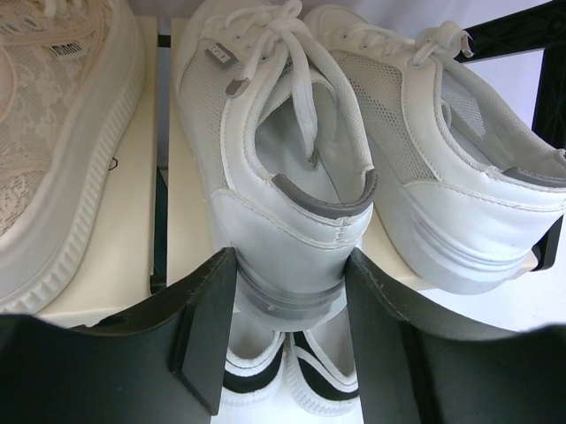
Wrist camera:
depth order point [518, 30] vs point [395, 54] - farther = Point [518, 30]
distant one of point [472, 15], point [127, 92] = Point [472, 15]
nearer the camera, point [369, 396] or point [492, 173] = Point [369, 396]
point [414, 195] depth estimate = 0.181 meters
